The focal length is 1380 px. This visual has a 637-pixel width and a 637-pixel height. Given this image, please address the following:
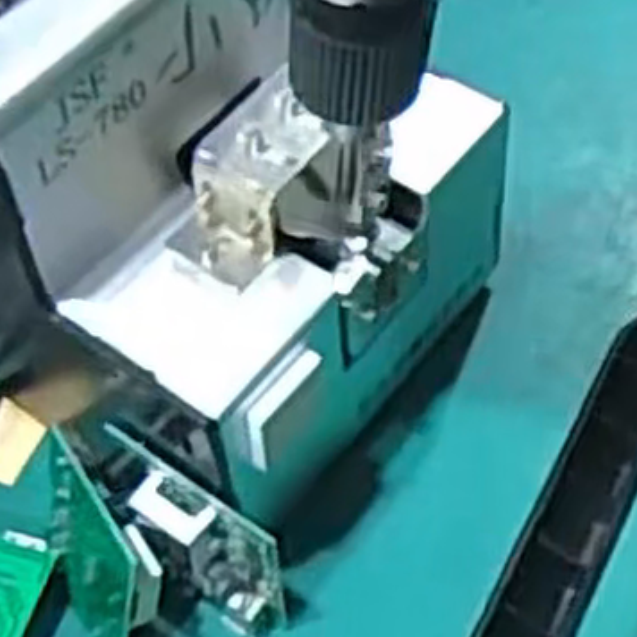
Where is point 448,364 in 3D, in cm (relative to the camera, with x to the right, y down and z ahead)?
(4.0, 1.4, 42.7)

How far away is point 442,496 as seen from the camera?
1.307 feet

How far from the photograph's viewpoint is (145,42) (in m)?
0.320

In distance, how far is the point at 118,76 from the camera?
318 millimetres

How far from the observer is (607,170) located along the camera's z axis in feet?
1.527

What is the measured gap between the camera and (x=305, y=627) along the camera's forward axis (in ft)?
1.239

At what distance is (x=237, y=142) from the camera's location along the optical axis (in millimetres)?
339

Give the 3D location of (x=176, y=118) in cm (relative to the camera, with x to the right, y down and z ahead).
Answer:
(-3.8, -5.4, 37.2)

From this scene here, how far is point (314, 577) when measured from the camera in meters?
0.387

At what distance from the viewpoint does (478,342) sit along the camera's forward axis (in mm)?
429

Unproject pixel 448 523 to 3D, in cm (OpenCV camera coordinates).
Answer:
(3.6, 5.6, 39.2)

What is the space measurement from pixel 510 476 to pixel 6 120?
7.12 inches

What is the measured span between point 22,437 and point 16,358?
23 mm

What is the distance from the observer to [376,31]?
0.279 m

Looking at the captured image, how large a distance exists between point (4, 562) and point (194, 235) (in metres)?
0.103
